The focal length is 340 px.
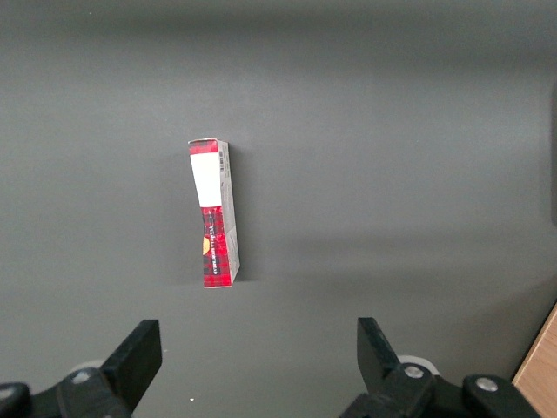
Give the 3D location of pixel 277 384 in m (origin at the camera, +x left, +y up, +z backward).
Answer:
(0.007, -0.303, -0.597)

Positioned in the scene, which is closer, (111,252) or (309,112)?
(309,112)

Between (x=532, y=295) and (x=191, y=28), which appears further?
(x=532, y=295)

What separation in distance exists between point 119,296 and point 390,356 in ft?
1.82

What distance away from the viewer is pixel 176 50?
0.49m

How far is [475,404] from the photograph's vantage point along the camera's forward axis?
0.09 meters

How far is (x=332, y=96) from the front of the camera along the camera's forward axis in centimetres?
50.5

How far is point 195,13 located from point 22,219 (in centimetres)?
42.0

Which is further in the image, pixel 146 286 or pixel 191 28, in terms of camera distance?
pixel 146 286

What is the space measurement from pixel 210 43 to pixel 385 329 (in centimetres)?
55.2

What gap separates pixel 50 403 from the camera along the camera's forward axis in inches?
3.61

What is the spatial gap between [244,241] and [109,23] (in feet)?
1.24

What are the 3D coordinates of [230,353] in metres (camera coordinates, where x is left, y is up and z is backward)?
(0.088, -0.243, -0.583)

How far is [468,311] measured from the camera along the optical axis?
0.57 meters

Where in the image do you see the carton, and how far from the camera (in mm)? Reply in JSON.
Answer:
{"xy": [214, 213], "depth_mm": 469}

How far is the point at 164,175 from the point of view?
20.69 inches

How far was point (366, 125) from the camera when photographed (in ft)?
1.68

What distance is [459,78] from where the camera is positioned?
0.50 m
